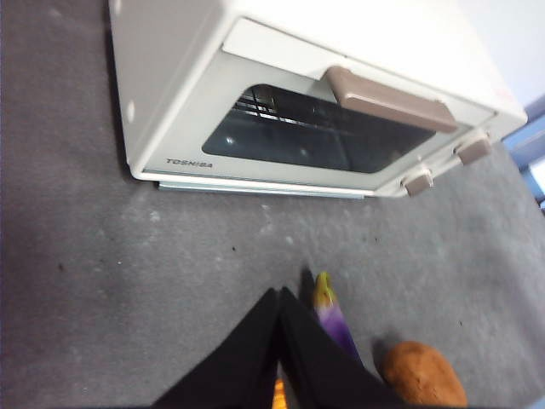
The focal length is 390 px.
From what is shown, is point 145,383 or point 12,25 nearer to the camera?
point 145,383

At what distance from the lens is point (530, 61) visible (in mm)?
967

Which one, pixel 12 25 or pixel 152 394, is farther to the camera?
pixel 12 25

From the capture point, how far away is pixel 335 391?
6.7 cm

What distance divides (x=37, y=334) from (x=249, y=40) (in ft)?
0.756

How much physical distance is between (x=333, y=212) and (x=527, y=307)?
0.424 m

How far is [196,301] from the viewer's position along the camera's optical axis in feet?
1.080

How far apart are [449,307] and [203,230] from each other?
36.4cm

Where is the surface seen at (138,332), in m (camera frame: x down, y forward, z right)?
(0.096, 0.292, -0.105)

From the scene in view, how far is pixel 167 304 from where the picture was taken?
31.4 cm

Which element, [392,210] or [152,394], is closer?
[152,394]

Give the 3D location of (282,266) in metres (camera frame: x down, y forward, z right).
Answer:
(0.064, 0.400, 0.004)

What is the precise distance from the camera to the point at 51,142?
32.2 centimetres

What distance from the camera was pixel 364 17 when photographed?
0.275 meters

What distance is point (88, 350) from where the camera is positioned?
26.8 cm

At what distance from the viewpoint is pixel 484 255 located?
2.157ft

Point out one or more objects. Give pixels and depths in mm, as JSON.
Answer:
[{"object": "eggplant", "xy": [336, 319], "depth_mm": 355}]

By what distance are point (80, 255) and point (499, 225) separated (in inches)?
28.80
